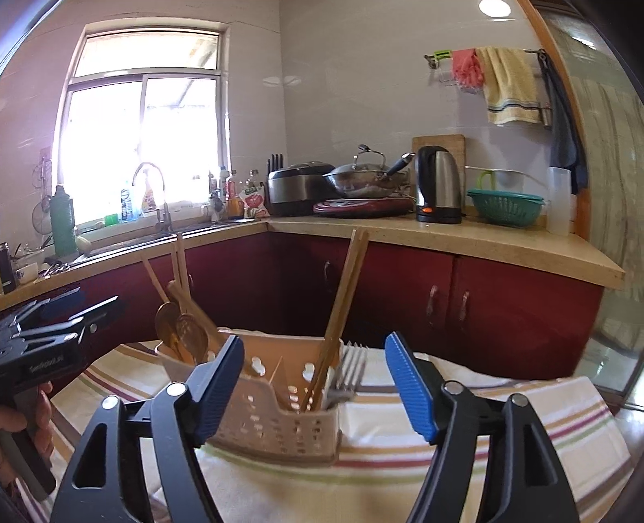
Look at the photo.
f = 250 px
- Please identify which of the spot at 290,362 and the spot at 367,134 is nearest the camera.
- The spot at 290,362.
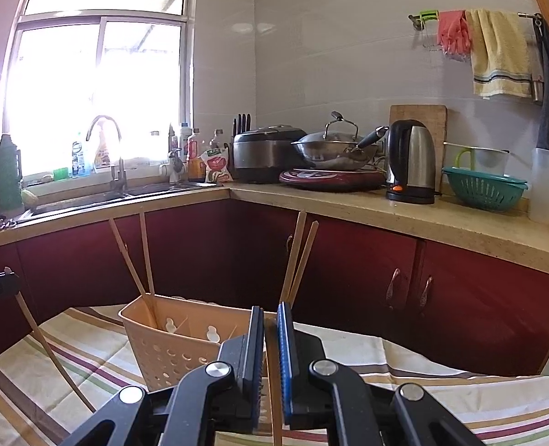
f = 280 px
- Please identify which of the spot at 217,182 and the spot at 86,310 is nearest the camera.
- The spot at 86,310.
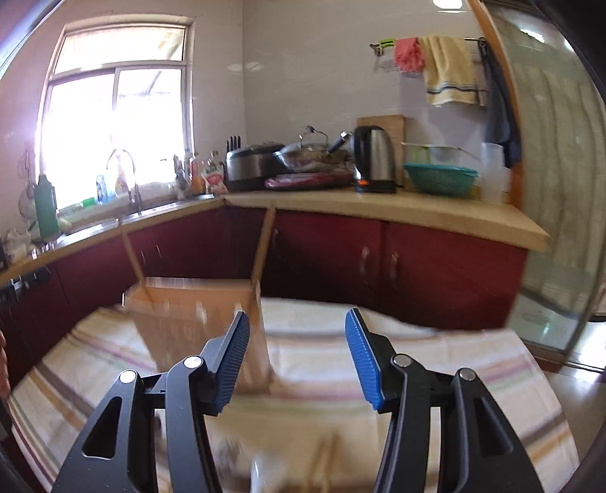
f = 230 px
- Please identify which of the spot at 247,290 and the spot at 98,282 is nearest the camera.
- The spot at 247,290.
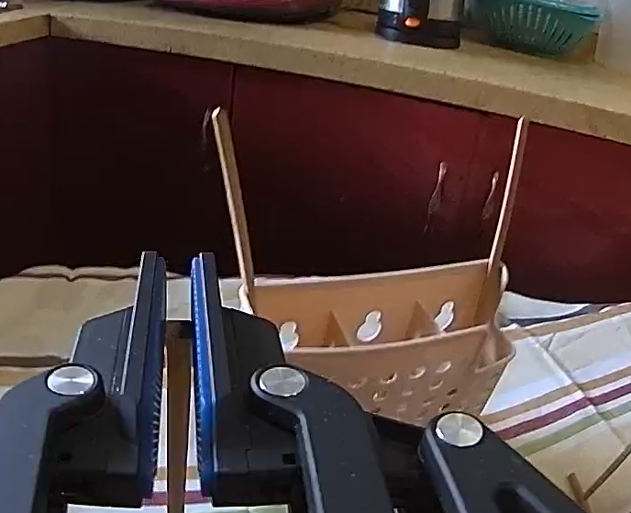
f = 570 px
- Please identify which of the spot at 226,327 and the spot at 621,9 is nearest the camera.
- The spot at 226,327.
